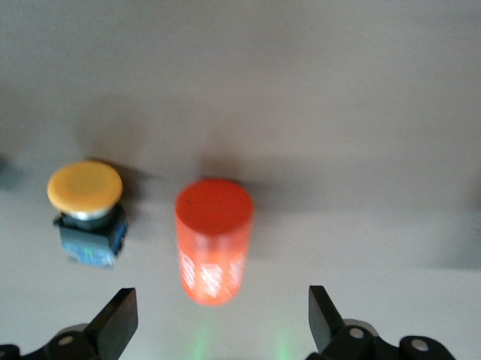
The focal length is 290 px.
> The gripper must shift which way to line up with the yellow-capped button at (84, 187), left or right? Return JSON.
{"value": "left"}
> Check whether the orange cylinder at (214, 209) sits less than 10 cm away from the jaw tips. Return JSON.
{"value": true}
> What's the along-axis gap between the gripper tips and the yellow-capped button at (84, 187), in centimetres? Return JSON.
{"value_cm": 1.0}
